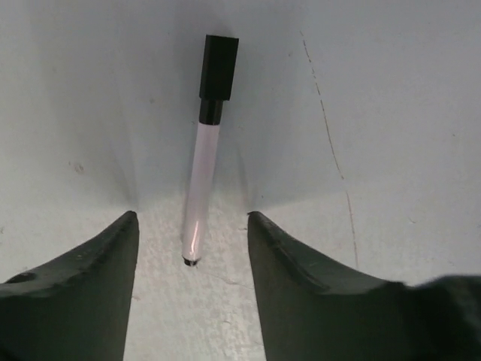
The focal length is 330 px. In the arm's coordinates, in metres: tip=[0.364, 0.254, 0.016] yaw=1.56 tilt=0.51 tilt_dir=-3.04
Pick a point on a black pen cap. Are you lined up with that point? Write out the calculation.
Black pen cap: at (219, 68)
Going straight down, the gripper lands at: (194, 212)
Gap right in the picture ~ 0.010 m
Gap up in the picture ~ 0.066 m
Picture right, in the arm's axes = (cos(yaw), sin(yaw)) = (cos(1.56), sin(1.56)) = (0.011, 1.000)
Picture up, in the arm's axes = (-sin(yaw), cos(yaw)) = (-1.000, 0.011)
Move = gap right * picture right + gap up * picture up = 0.010 * (0.011, 1.000) + 0.066 * (-1.000, 0.011) = (-0.066, 0.011) m
Goal = tip + move = (0.364, 0.254) + (-0.066, 0.011) = (0.298, 0.265) m
Distance to move = sqrt((-0.066)**2 + 0.011**2) = 0.067 m
Lined up (within 0.02 m)? 0.067 >= 0.02, so no
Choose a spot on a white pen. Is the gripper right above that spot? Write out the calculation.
White pen: at (201, 180)
Going straight down, the gripper lands at: (194, 212)
Gap right in the picture ~ 0.004 m
Gap up in the picture ~ 0.017 m
Picture right, in the arm's axes = (cos(yaw), sin(yaw)) = (cos(1.56), sin(1.56)) = (0.011, 1.000)
Picture up, in the arm's axes = (-sin(yaw), cos(yaw)) = (-1.000, 0.011)
Move = gap right * picture right + gap up * picture up = 0.004 * (0.011, 1.000) + 0.017 * (-1.000, 0.011) = (-0.017, 0.004) m
Goal = tip + move = (0.364, 0.254) + (-0.017, 0.004) = (0.347, 0.258) m
Distance to move = sqrt((-0.017)**2 + 0.004**2) = 0.017 m
Lined up (within 0.02 m)? 0.017 < 0.02, so yes
